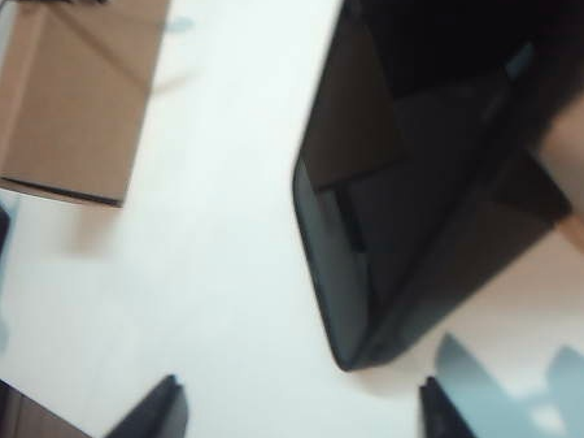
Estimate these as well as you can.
the cardboard box at (75, 73) left-right offset from the gripper axis ... 15.5 cm to the left
the cardboard box at (75, 73) offset from fingertips along pointing direction ... 24.6 cm
